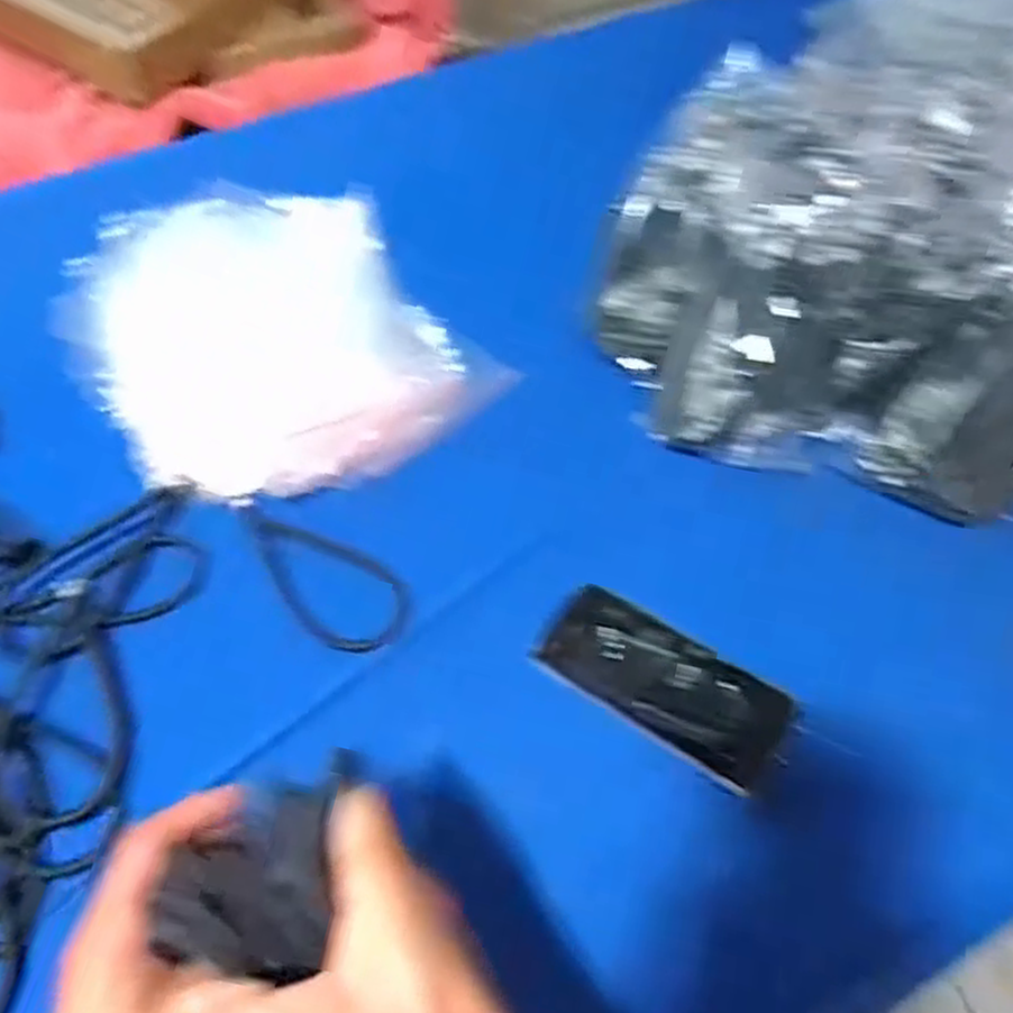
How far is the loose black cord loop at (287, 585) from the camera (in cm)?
62.7
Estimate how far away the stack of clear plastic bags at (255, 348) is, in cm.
75.3
